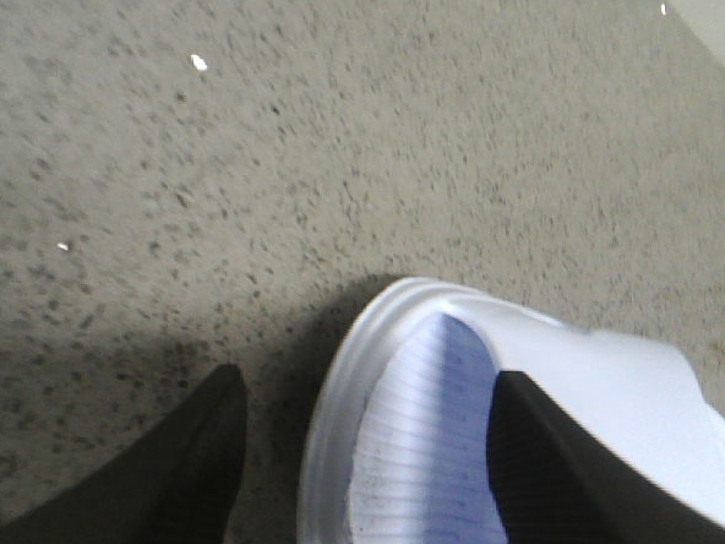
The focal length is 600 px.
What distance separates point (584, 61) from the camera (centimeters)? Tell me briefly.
The estimated depth of point (584, 61) from the camera is 31.3 cm.
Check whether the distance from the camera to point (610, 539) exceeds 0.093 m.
no
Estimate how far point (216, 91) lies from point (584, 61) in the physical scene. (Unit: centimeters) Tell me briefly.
Straight-line distance, point (584, 61) to point (216, 91): 22.3 cm.
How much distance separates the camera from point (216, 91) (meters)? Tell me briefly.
The depth of point (216, 91) is 0.168 m.
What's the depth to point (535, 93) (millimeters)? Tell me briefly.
The camera is separated from point (535, 93) by 277 mm.
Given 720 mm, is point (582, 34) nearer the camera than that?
yes
